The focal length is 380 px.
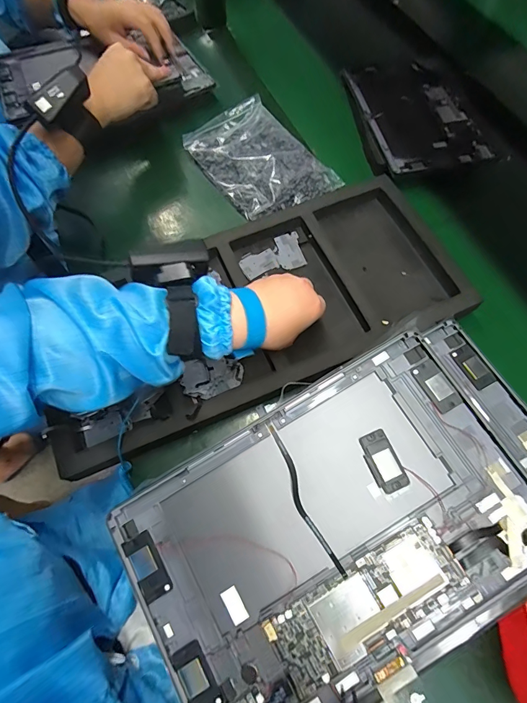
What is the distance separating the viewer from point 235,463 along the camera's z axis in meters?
0.270

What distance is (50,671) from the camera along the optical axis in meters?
0.202

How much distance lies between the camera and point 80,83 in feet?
1.374

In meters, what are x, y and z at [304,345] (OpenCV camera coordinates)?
(0.047, -0.007, 0.432)

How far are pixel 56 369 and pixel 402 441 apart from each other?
258 millimetres

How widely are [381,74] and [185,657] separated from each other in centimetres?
77.0

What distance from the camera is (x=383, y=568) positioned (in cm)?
24.2

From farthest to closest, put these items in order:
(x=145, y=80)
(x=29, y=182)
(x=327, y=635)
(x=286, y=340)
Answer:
1. (x=145, y=80)
2. (x=29, y=182)
3. (x=286, y=340)
4. (x=327, y=635)

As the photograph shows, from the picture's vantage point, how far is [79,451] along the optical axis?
0.377 m

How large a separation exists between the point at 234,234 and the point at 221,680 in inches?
16.89

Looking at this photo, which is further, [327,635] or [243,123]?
[243,123]

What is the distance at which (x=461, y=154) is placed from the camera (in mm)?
542

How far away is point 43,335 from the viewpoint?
28.4 centimetres

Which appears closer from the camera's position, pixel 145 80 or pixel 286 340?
pixel 286 340

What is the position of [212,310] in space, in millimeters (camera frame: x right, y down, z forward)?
(-42, -34, 315)

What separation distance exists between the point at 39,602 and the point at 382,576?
0.703 ft

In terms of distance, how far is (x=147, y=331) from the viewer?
0.988ft

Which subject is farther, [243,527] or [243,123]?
[243,123]

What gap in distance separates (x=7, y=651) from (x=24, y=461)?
95.3 centimetres

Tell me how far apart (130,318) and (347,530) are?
21.8 cm

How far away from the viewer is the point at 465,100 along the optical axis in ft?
1.908

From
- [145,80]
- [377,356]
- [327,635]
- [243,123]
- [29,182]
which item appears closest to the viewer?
[327,635]

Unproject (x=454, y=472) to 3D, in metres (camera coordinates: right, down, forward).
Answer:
(0.128, 0.081, 0.255)
